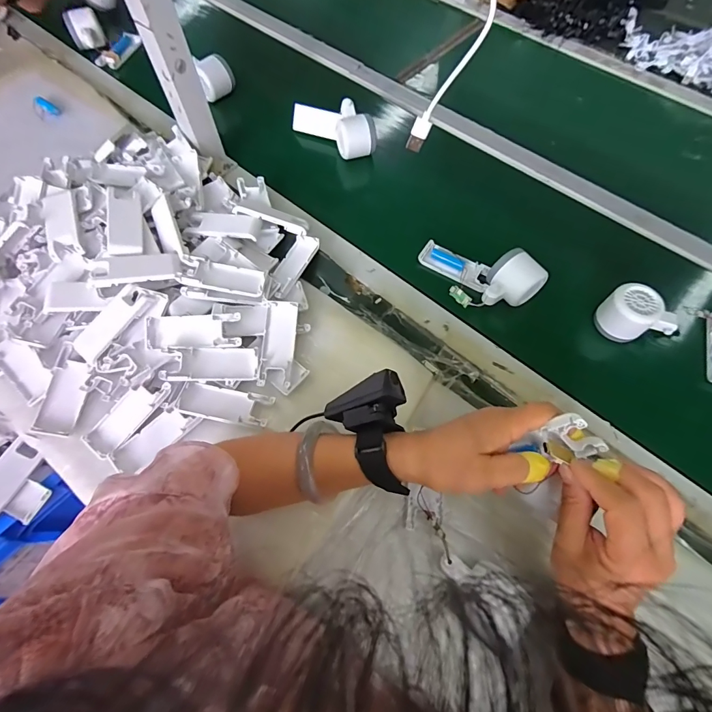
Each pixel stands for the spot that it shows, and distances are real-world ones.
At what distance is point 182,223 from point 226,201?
69 millimetres

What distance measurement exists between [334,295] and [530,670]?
43.3 centimetres

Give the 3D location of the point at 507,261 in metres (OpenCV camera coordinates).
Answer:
(0.191, -0.120, 0.498)

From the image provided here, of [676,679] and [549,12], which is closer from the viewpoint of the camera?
[676,679]

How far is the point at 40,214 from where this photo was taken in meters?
0.510

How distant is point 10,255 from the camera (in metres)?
0.512

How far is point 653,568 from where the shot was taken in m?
0.256

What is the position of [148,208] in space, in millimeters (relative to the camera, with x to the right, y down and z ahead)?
(-276, -197, 526)

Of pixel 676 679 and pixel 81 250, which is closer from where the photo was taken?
pixel 676 679

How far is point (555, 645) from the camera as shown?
0.322m

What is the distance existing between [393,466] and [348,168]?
552 millimetres

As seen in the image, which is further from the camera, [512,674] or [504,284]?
[504,284]

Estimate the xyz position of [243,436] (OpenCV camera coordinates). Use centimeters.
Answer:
(-12.1, 8.7, 42.6)

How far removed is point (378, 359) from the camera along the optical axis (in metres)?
0.476

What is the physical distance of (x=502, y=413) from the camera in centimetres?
31.0

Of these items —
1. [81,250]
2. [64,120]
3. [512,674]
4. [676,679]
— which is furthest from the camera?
[64,120]

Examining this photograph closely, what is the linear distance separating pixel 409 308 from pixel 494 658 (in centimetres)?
37.6

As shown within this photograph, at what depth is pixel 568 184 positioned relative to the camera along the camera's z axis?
614mm

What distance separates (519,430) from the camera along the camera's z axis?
297 millimetres

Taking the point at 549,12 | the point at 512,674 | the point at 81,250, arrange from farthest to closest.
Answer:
the point at 549,12, the point at 81,250, the point at 512,674

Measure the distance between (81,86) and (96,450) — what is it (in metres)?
0.703

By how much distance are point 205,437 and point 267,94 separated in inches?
24.94

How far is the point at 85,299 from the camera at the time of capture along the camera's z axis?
46.4 cm
